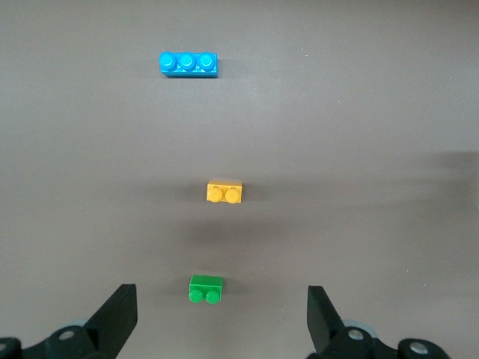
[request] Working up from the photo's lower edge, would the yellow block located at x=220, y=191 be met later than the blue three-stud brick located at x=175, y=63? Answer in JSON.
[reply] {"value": "no"}
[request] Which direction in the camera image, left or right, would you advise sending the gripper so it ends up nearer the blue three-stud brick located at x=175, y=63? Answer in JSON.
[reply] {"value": "left"}
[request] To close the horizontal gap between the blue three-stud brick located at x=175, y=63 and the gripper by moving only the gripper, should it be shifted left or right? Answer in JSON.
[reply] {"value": "left"}
